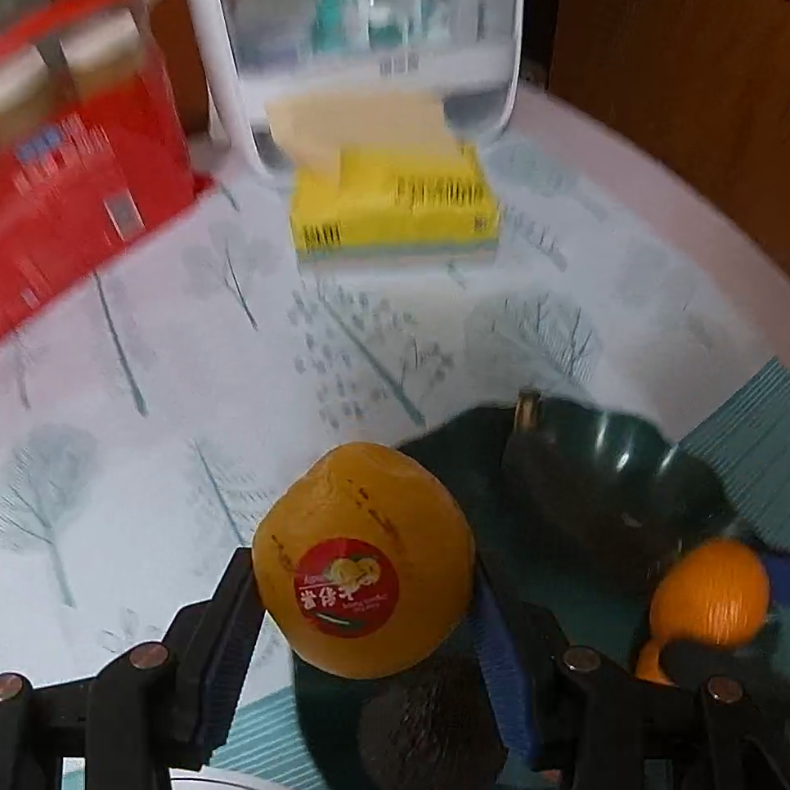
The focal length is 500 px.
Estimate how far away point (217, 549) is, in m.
0.251
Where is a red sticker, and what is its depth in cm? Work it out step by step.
Location: (344, 583)
Edge pixels: (294, 588), (398, 588)
Apparent span = 398 - 294 = 104 px
Physical span ~ 1.9 cm
Depth = focal length * physical span / apparent span = 500 * 1.9 / 104 = 9.1 cm
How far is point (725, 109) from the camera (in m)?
1.028
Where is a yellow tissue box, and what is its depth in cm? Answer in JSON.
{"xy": [394, 203], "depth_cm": 28.9}
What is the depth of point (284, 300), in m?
0.326
